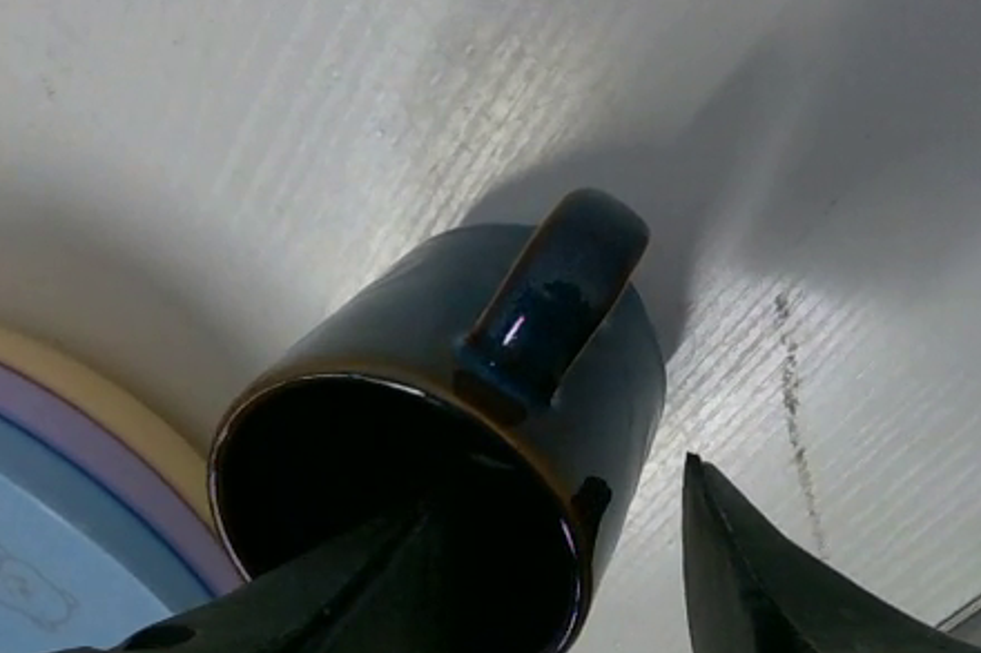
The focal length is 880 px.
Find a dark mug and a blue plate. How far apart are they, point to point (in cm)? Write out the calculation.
Dark mug: pixel (487, 379), depth ≈ 12.2 cm
Blue plate: pixel (5, 556), depth ≈ 25.3 cm
Gap in the image plane ≈ 16.8 cm
Depth gap = 25.3 − 12.2 = 13.1 cm
Distance = √(gap in the image plane² + depth gap²) = √(16.8² + 13.1²) = 21.3 cm
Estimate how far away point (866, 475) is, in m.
0.201
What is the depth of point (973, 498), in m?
0.197
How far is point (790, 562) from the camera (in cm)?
9.8
